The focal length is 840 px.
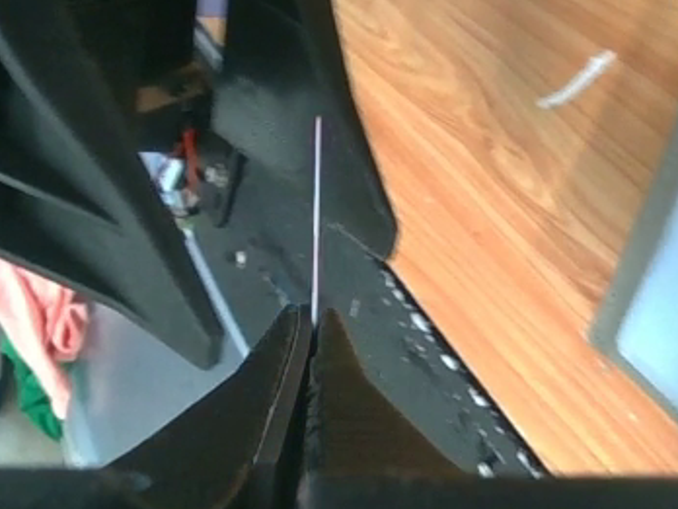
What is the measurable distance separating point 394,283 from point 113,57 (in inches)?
6.60

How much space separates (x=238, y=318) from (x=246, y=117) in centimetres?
26.0

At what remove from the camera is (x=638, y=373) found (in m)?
0.23

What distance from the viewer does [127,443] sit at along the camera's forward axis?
72.7 cm

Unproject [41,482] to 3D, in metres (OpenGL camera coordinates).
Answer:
(-0.012, -0.009, -0.033)

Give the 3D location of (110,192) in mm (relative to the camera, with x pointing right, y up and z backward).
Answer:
(-50, 14, -183)

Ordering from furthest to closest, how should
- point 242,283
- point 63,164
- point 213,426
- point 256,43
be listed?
point 242,283 → point 256,43 → point 63,164 → point 213,426

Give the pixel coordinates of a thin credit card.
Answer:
[316,215]

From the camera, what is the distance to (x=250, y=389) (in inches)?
3.97

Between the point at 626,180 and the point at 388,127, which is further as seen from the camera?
the point at 388,127

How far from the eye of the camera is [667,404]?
0.22 m

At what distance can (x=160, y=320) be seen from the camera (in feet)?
0.64

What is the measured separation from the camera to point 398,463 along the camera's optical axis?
3.14 inches

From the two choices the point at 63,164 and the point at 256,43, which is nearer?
the point at 63,164

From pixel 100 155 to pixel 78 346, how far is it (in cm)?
72.1

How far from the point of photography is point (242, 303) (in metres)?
0.49

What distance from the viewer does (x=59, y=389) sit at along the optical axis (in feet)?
2.89

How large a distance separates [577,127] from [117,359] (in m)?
0.57
